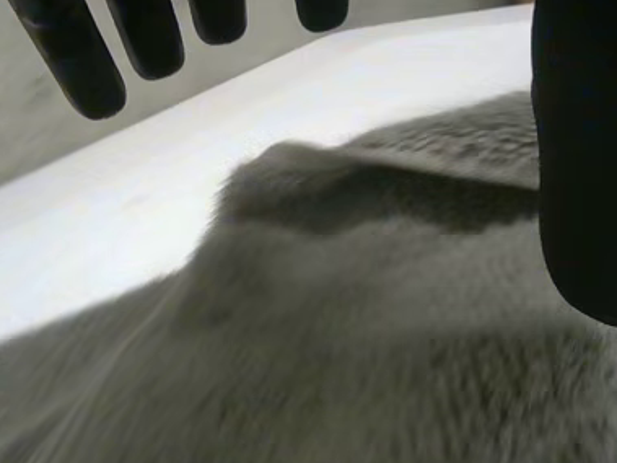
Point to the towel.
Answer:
(371, 388)

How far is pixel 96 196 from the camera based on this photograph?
492 millimetres

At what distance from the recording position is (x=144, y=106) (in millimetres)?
714

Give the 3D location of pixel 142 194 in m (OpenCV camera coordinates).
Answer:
(-0.120, -0.027, 0.465)

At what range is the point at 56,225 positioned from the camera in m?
0.453

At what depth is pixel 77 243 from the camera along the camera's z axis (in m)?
0.411

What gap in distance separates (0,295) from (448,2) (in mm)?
984

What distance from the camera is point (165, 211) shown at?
1.375 feet

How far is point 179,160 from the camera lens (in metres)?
0.518

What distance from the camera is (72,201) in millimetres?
496

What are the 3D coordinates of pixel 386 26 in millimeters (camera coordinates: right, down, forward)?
(102, -266, 822)

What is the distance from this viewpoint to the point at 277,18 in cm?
84.6

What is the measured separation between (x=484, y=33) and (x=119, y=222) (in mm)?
408
